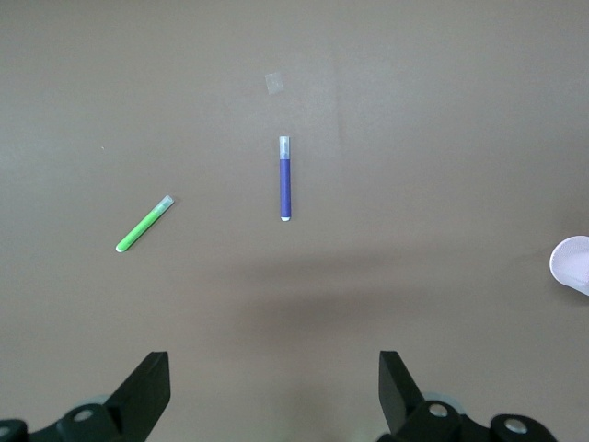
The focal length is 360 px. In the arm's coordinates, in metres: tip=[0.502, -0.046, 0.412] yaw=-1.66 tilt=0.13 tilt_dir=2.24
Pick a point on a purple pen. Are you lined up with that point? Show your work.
Purple pen: pixel (285, 140)
Where the gripper would land: (316, 216)
Offset right in the image ≈ -0.046 m
Offset up in the image ≈ 0.120 m
Image right, in the arm's axes = (cos(yaw), sin(yaw)) = (cos(-1.66), sin(-1.66)) = (-0.089, -0.996)
Image up, in the arm's axes = (-sin(yaw), cos(yaw)) = (0.996, -0.089)
Move = offset right * image right + offset up * image up = -0.046 * (-0.089, -0.996) + 0.120 * (0.996, -0.089) = (0.124, 0.035) m
Goal = tip + move = (0.502, -0.046) + (0.124, 0.035) = (0.626, -0.011) m
Length of the move = sqrt(0.124^2 + 0.035^2) = 0.129 m
Lined up (within 0.02 m)? 0.129 >= 0.02, so no
